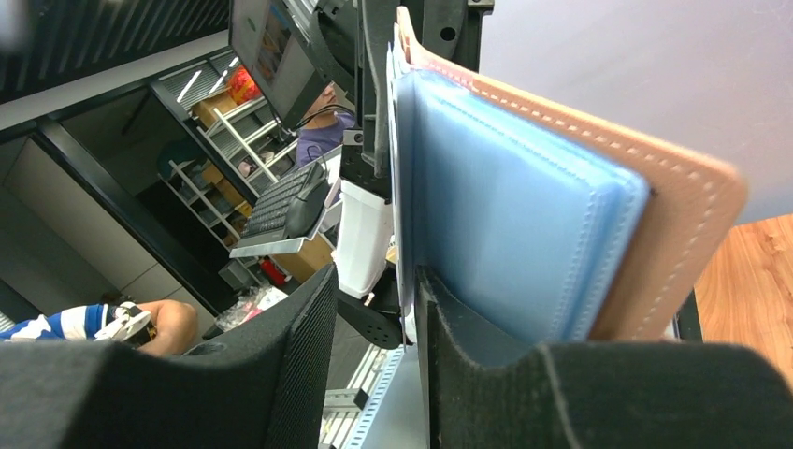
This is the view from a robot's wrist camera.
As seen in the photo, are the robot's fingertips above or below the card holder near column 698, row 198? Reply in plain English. The robot's fingertips appear below the card holder near column 698, row 198 in the photo.
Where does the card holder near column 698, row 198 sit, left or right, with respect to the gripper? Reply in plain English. To bring the tool in line with the card holder near column 698, row 198, nudge it right.
